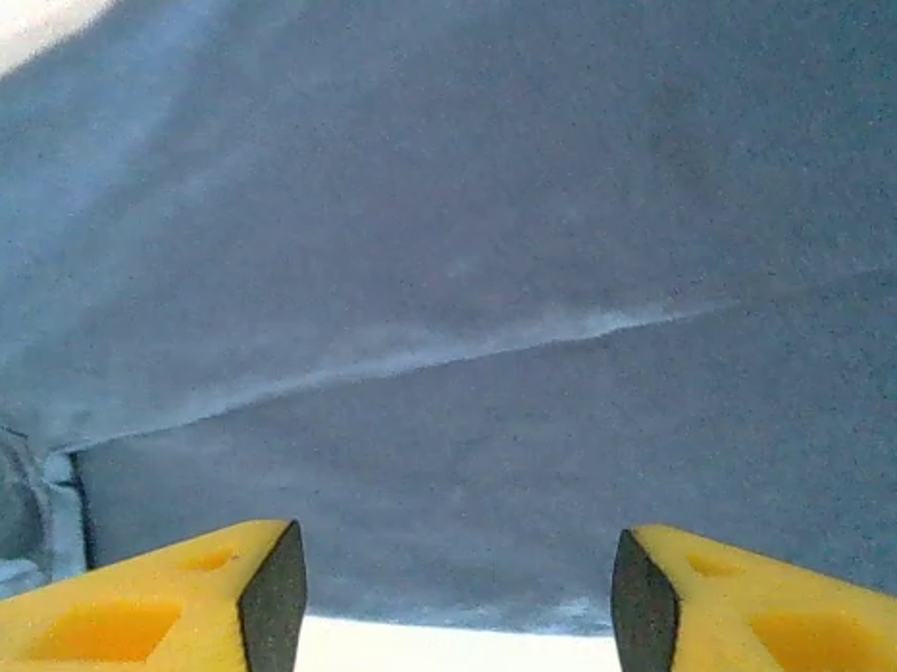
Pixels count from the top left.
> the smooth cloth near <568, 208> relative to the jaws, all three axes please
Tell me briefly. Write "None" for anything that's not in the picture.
Move the gripper 1.0 inches to the right, 0.5 inches up and 3.5 inches forward.
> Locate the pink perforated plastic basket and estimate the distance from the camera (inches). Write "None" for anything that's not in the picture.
None
